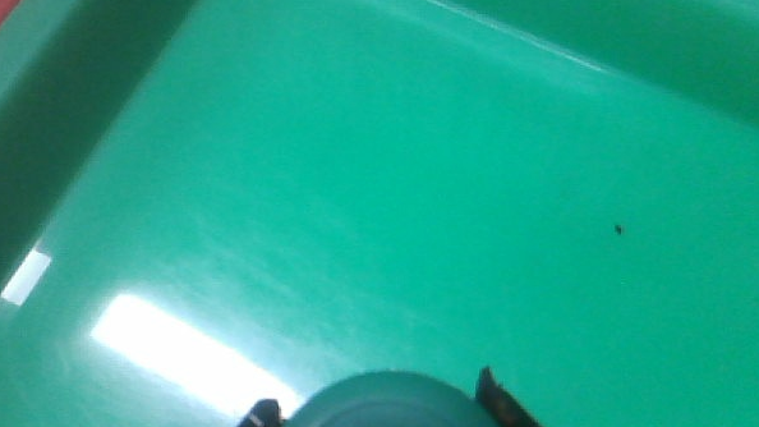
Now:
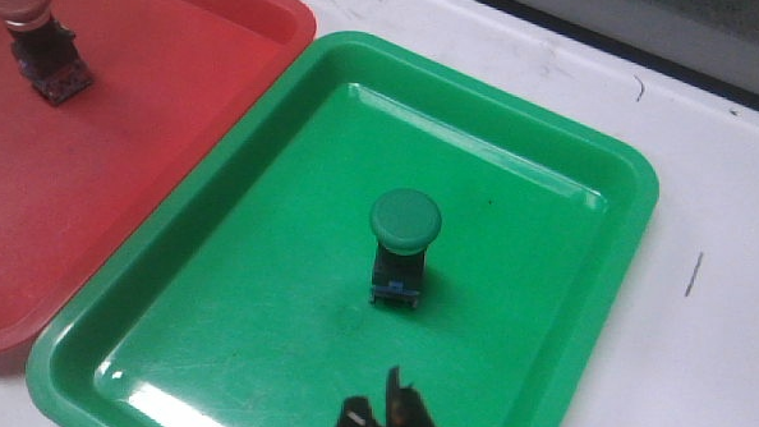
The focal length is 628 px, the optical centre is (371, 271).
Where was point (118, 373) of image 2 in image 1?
out of view
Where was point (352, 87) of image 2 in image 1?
out of view
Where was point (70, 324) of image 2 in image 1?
out of view
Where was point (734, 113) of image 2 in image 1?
out of view
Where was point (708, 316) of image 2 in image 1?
out of view
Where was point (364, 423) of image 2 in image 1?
on the gripper
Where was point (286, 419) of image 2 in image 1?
out of view
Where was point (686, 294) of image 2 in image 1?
out of view
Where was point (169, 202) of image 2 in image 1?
out of view
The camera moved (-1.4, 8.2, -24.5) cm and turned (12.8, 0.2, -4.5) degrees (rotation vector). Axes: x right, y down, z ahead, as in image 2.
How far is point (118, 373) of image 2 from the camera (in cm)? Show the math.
Match in image 1: out of view, so can't triangulate
Depth by eye ≈ 35.4 cm
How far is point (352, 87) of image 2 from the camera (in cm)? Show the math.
Match in image 1: out of view, so can't triangulate
Depth by eye ≈ 46.9 cm
